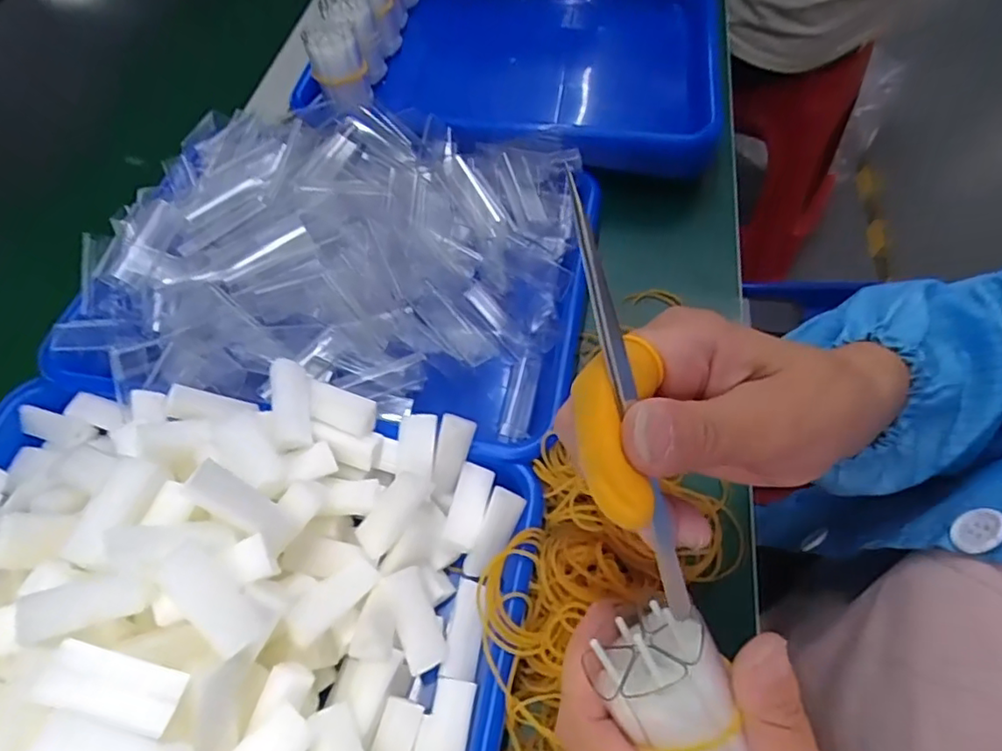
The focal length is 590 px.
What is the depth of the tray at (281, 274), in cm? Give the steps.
Opposite edges: (84, 239), (567, 292)
Actual span ≈ 32.3 cm
Apparent span = √((567 - 84)² + (292 - 239)²) = 486 px
Distance from the camera = focal length × actual span / apparent span = 590 × 32.3 / 486 = 39.2 cm
